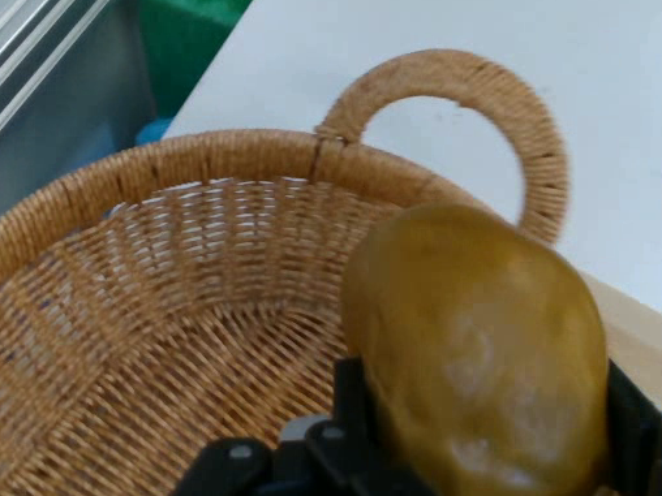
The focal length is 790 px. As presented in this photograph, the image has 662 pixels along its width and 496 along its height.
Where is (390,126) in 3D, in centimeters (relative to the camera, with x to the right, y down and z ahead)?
(3.5, -7.2, 46.7)

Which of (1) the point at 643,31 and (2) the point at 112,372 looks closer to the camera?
(2) the point at 112,372

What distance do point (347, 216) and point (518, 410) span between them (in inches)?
8.28

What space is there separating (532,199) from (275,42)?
0.25m

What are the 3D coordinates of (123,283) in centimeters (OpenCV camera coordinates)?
(-9.2, 1.6, 34.8)

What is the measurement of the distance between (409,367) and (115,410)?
0.705 ft

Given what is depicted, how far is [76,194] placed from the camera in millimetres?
312

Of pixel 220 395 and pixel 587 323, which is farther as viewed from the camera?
pixel 220 395

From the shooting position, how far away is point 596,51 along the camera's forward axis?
0.51 m

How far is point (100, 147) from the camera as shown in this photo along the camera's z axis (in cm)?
74.4

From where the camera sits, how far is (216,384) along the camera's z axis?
1.133 ft

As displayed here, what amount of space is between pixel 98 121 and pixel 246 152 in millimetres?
430

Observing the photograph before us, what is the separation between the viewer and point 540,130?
295 millimetres

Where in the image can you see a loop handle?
(456,112)

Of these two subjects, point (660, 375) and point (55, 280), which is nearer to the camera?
point (55, 280)

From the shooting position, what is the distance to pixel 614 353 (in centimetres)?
37.7

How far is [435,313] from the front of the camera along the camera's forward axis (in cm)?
15.8

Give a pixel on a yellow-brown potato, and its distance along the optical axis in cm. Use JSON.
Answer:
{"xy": [477, 359], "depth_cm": 15.2}

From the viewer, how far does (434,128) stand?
1.537ft
